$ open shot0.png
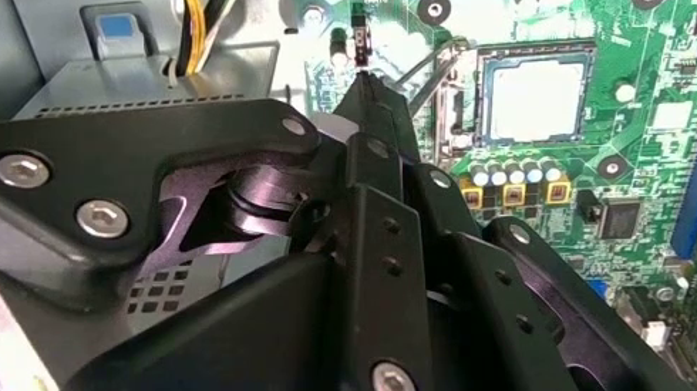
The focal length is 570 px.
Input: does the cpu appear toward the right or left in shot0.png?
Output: Right
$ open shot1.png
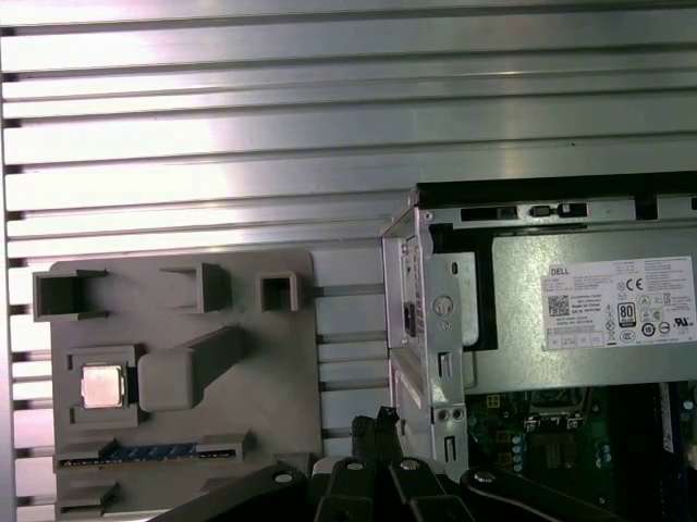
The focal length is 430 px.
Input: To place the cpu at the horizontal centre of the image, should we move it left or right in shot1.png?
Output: Right
